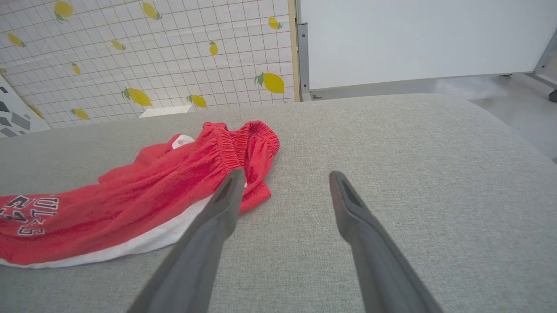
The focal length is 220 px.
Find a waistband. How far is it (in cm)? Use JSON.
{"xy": [226, 147], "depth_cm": 24.0}
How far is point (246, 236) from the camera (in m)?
0.201
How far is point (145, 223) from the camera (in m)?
0.211
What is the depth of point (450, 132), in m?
0.288
